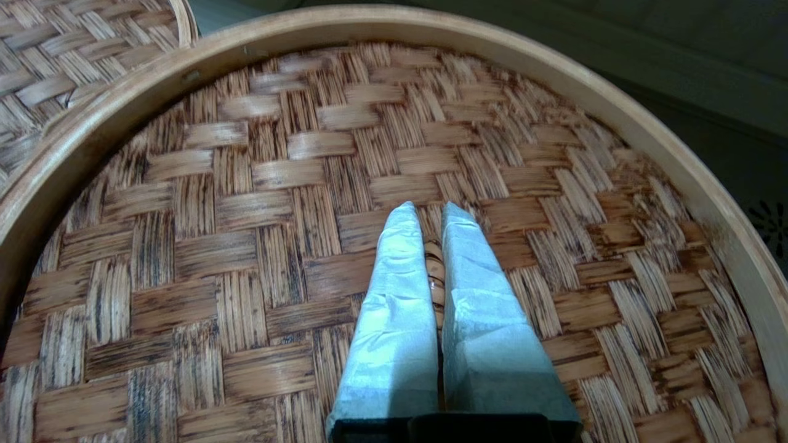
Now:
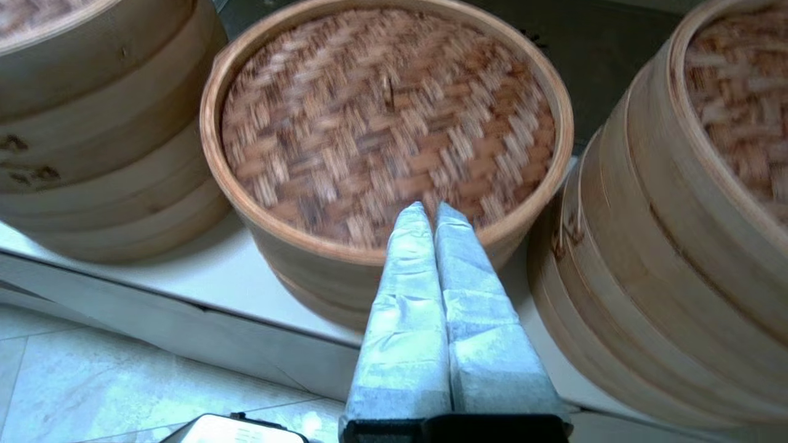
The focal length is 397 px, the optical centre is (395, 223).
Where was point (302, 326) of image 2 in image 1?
out of view
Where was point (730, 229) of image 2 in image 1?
out of view
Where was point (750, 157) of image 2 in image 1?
out of view
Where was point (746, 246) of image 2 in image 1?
out of view
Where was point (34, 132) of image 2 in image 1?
out of view
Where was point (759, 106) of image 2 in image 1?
out of view
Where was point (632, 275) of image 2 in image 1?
out of view
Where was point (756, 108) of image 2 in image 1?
out of view
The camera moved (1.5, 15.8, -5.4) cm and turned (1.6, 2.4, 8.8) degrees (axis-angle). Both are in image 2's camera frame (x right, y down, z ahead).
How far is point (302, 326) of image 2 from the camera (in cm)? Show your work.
Match in image 1: out of view, so can't triangulate
Depth ≈ 38.8 cm
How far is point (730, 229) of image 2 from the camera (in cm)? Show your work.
Match in image 1: out of view, so can't triangulate
Depth ≈ 18.7 cm
